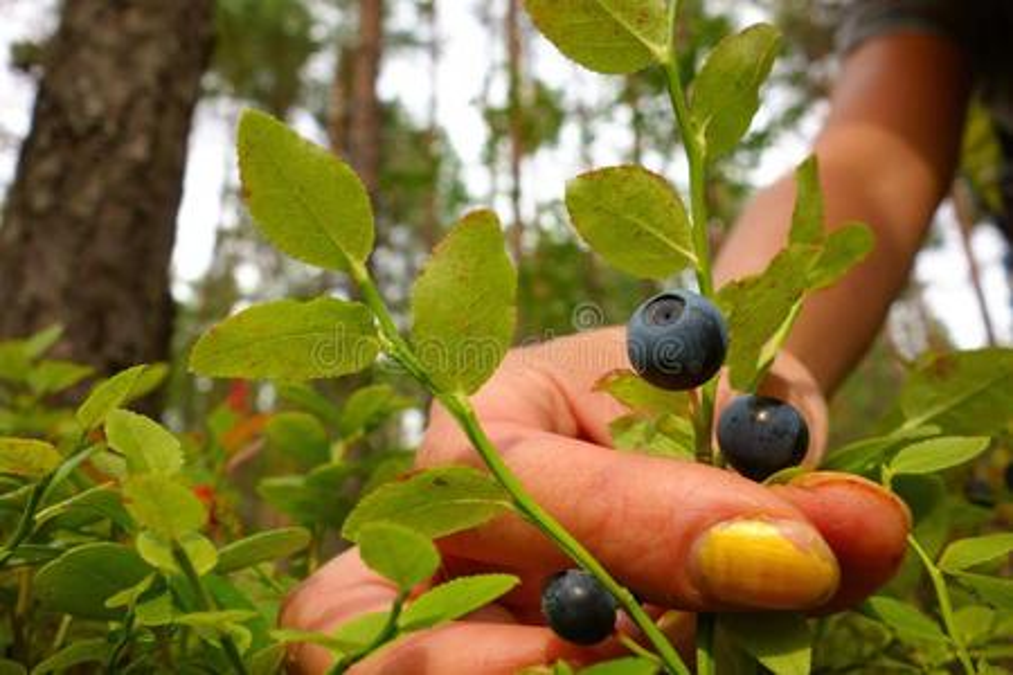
For a two-finger grasp, how wide is the blueberry @ [676, 340]? Give it in centimetres. Digits only.

1.0

What is the real-world size of the oval green leaf @ [289, 340] at its longest? Give it in centimetres. Digits only.

1.9

